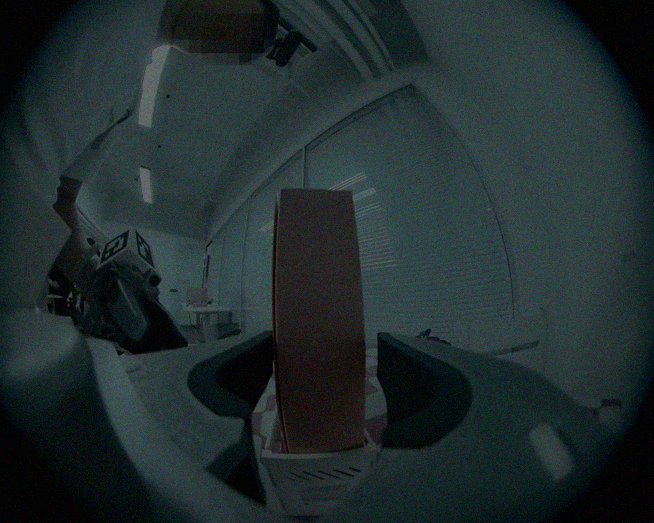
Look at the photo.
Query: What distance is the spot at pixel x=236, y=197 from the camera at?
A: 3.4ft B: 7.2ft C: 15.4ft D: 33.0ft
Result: B: 7.2ft
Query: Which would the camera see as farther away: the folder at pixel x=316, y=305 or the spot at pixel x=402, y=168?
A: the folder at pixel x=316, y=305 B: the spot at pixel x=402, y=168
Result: B: the spot at pixel x=402, y=168
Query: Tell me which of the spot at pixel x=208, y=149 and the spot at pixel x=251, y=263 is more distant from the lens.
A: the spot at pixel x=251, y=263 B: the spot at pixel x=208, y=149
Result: B: the spot at pixel x=208, y=149
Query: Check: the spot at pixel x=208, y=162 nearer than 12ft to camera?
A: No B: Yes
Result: B: Yes
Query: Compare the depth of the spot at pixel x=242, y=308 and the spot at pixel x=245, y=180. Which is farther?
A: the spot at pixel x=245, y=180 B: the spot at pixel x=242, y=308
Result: A: the spot at pixel x=245, y=180
